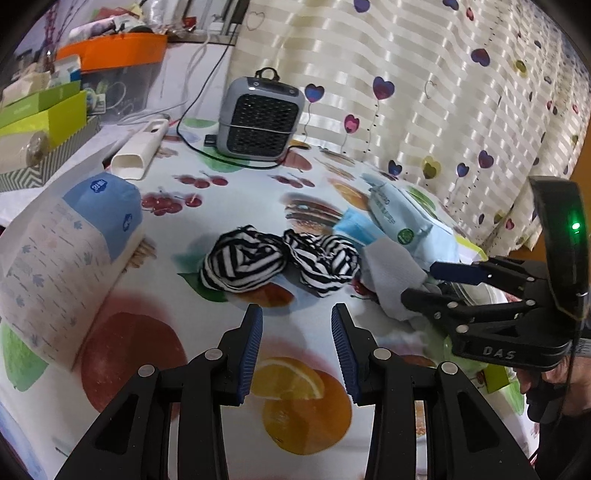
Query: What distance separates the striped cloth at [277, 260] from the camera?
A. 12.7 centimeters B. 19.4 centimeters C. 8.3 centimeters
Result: B
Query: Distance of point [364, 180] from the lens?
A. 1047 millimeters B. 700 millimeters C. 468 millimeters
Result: C
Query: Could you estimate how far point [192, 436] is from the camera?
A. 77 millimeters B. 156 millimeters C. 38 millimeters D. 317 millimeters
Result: C
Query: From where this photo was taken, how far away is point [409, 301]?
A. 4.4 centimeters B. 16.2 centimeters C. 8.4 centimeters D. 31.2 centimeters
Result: B
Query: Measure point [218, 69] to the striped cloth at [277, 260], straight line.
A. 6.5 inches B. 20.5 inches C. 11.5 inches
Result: B
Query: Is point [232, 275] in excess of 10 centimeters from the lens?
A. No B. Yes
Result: B
